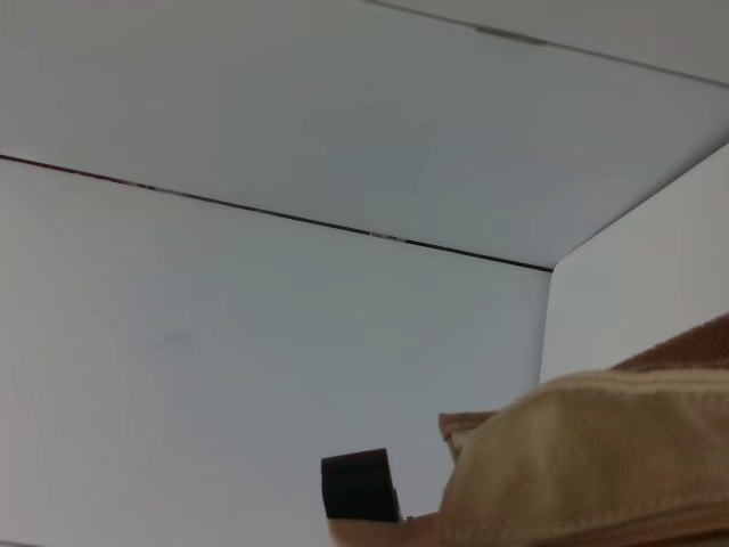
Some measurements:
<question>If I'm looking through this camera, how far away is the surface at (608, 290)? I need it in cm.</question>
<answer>The surface at (608, 290) sits about 66.0 centimetres away.</answer>
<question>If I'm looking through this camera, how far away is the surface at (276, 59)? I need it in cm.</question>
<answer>The surface at (276, 59) sits about 52.4 centimetres away.</answer>
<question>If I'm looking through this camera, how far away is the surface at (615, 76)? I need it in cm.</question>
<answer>The surface at (615, 76) sits about 47.7 centimetres away.</answer>
